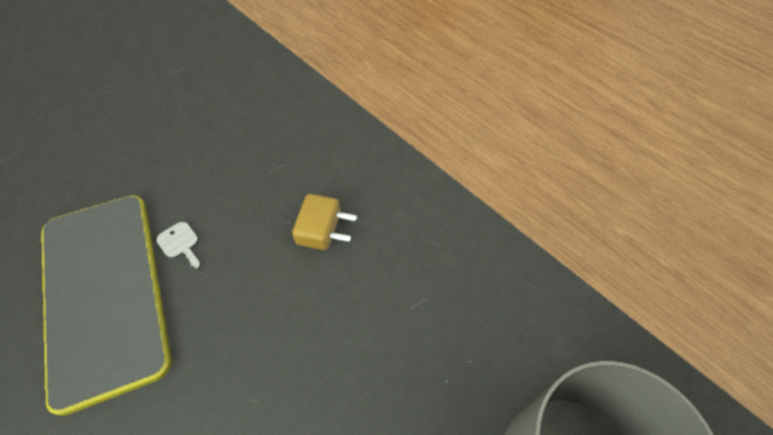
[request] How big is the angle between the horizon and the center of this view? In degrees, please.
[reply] about 57 deg
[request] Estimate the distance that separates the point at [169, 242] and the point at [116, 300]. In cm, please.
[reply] about 5.5 centimetres
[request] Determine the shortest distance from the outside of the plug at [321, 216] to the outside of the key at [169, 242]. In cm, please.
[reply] about 7.2 centimetres
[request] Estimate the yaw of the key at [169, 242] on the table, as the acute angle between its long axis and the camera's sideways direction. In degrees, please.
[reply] about 49 deg
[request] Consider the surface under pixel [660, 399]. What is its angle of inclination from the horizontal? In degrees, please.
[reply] about 90 deg
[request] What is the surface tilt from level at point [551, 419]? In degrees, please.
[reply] about 0 deg
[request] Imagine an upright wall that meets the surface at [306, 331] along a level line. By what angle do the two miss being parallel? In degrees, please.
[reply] about 90 deg
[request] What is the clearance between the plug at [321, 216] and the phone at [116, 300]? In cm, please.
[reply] about 10.3 centimetres
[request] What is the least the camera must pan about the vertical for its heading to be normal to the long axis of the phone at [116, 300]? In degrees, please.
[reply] about 68 deg
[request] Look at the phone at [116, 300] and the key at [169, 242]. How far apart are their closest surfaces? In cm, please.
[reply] about 0.5 centimetres
